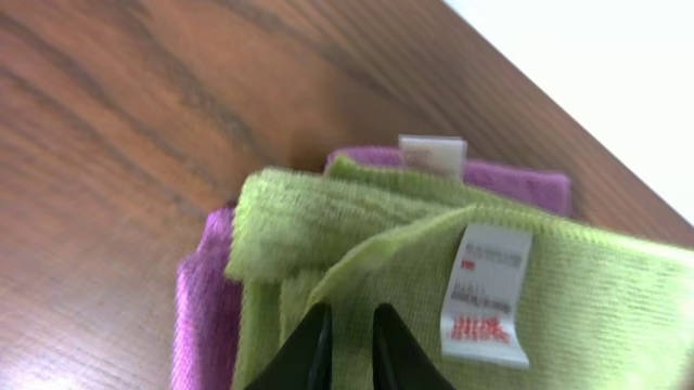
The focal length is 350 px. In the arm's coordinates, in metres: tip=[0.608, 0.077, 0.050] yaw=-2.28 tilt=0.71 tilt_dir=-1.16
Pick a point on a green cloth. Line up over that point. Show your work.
Green cloth: at (348, 237)
Going straight down, the gripper lands at: (329, 312)
Error right in the image ≈ 0.009 m
Error up in the image ≈ 0.023 m
Image right, in the arm's axes = (cos(yaw), sin(yaw)) = (cos(-2.28), sin(-2.28)) = (-0.651, -0.759)
Image up, in the arm's axes = (-sin(yaw), cos(yaw)) = (0.759, -0.651)
Move = error right × image right + error up × image up = 0.009 × (-0.651, -0.759) + 0.023 × (0.759, -0.651) = (0.012, -0.022) m
Goal = tip + move = (0.608, 0.077) + (0.012, -0.022) = (0.620, 0.055) m
Distance to move = √(0.012² + (-0.022)²) = 0.025 m
Lined up to begin with (within 0.02 m)? 0.025 ≥ 0.02, so no
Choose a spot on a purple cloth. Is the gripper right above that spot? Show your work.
Purple cloth: at (208, 294)
Going straight down, the gripper lands at: (329, 312)
Error right in the image ≈ -0.035 m
Error up in the image ≈ 0.004 m
Image right, in the arm's axes = (cos(yaw), sin(yaw)) = (cos(-2.28), sin(-2.28)) = (-0.651, -0.759)
Image up, in the arm's axes = (-sin(yaw), cos(yaw)) = (0.759, -0.651)
Move = error right × image right + error up × image up = -0.035 × (-0.651, -0.759) + 0.004 × (0.759, -0.651) = (0.026, 0.024) m
Goal = tip + move = (0.608, 0.077) + (0.026, 0.024) = (0.634, 0.101) m
Distance to move = √(0.026² + 0.024²) = 0.035 m
Lined up (within 0.02 m)? 0.035 ≥ 0.02, so no
